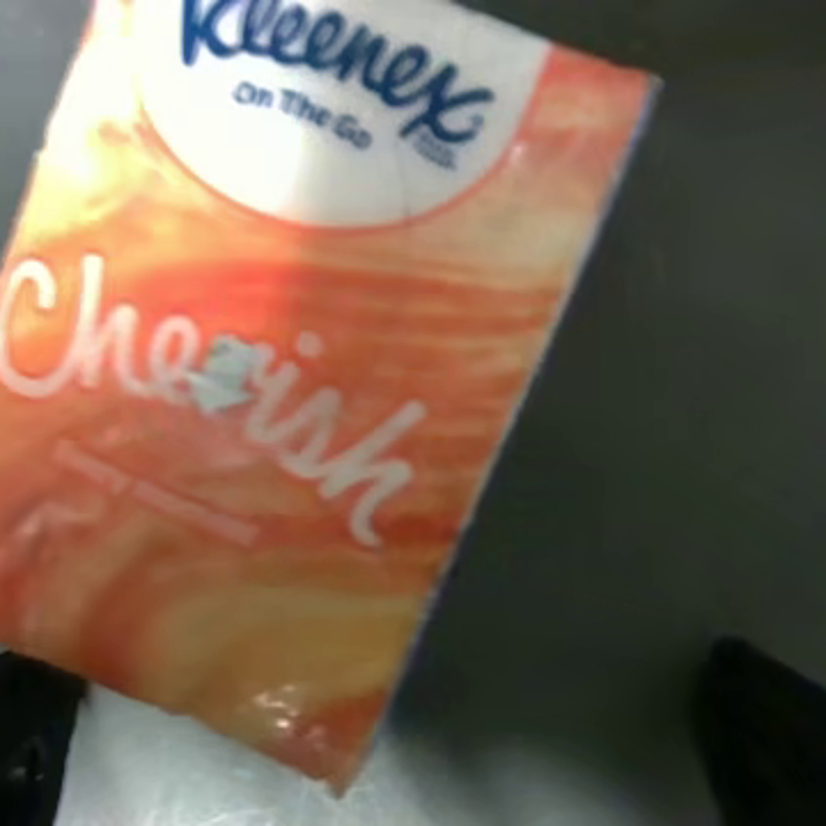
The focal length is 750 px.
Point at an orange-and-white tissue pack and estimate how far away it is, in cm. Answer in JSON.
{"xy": [324, 175], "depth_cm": 6.7}
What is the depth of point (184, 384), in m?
0.069
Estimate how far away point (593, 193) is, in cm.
6.5
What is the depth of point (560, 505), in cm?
9.1
